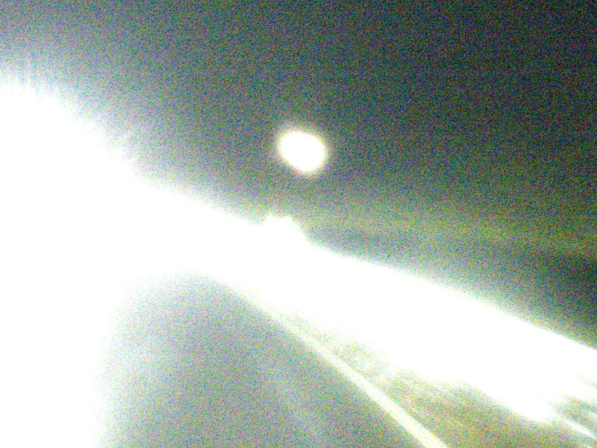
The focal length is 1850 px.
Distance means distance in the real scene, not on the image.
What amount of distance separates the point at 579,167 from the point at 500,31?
43633 millimetres

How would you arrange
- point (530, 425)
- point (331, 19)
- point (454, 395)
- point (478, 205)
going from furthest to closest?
point (331, 19) > point (478, 205) > point (454, 395) > point (530, 425)

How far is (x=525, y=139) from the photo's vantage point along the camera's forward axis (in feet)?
134

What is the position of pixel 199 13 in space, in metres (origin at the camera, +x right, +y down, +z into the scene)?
(-2.12, -4.48, 39.67)

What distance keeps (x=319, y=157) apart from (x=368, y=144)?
1081mm

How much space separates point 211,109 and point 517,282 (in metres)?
16.8

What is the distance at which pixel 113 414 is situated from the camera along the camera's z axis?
13186 mm

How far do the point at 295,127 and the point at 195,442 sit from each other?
2844 centimetres

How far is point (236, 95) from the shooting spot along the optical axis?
39.9 meters

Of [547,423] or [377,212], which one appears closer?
[547,423]

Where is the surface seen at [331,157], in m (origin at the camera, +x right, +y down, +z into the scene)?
(0.71, -1.42, 39.89)

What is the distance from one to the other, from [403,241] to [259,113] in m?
4.12

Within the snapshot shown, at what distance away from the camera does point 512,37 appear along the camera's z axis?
74963 millimetres

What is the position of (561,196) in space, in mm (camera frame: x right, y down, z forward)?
(4254, -435, 30241)

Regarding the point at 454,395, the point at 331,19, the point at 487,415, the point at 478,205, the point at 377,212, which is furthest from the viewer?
the point at 377,212

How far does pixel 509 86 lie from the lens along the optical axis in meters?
46.6

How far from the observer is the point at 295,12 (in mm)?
39742

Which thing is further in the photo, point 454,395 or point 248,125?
point 248,125

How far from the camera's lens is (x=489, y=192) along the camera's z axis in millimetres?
36502

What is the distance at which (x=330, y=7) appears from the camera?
39790 millimetres

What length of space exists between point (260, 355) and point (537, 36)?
32.3m

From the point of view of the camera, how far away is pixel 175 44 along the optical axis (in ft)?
131

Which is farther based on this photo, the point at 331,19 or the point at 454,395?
the point at 331,19
